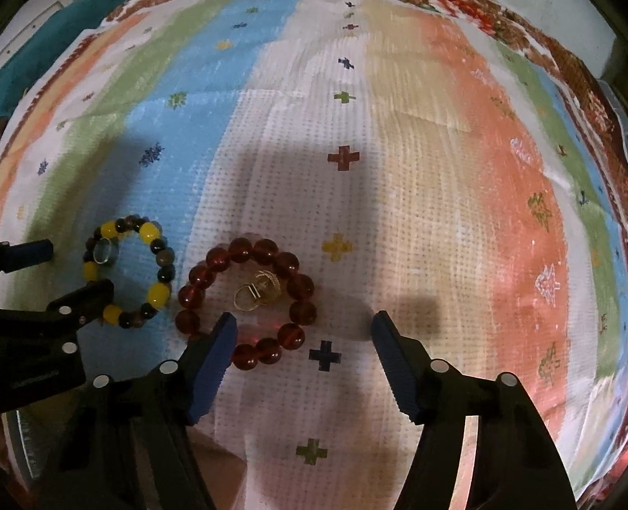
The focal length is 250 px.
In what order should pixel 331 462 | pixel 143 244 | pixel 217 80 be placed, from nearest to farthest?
pixel 331 462 < pixel 143 244 < pixel 217 80

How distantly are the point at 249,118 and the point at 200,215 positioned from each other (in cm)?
8.1

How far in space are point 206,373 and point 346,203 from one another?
112 millimetres

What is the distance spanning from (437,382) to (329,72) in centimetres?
22.9

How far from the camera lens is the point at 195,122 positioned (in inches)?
6.29

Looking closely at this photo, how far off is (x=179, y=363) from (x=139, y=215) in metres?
0.115

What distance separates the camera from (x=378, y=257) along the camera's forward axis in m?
0.135

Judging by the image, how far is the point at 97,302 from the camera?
0.103 meters

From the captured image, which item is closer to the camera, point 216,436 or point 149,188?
point 216,436

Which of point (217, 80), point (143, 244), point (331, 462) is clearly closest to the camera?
point (331, 462)

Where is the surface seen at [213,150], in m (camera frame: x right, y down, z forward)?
(-0.068, -0.071, 0.152)

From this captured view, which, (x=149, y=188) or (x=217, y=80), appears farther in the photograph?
(x=217, y=80)

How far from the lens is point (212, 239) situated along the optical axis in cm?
13.5

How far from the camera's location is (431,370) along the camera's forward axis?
7.1 centimetres

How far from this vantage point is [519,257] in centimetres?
14.5

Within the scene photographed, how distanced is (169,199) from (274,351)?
0.113 m

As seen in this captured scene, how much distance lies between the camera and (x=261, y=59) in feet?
0.601

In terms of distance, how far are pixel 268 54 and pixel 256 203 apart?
0.560ft

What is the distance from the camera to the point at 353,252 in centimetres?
13.5

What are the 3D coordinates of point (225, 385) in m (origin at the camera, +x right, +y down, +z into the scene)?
(-0.046, 0.068, 0.114)

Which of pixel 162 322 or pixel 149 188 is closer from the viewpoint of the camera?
pixel 162 322

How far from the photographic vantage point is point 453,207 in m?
0.148

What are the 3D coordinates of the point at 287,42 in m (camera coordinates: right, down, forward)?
(-0.027, -0.223, 0.194)
